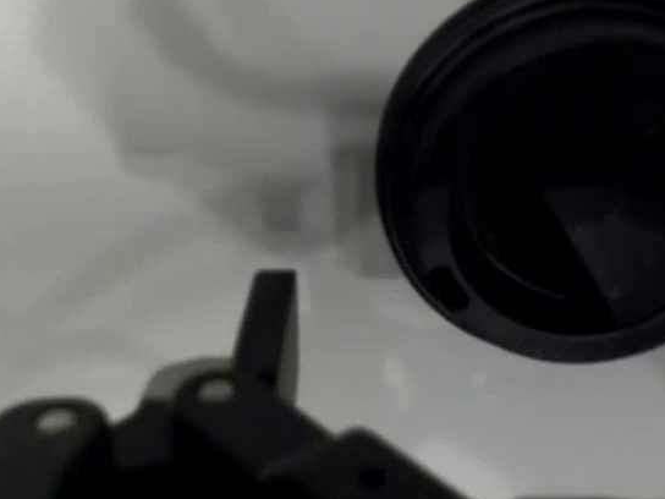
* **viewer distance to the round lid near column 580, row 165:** 0.152 meters
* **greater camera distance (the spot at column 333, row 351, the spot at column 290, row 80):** the spot at column 333, row 351
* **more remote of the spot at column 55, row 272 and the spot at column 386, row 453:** the spot at column 55, row 272
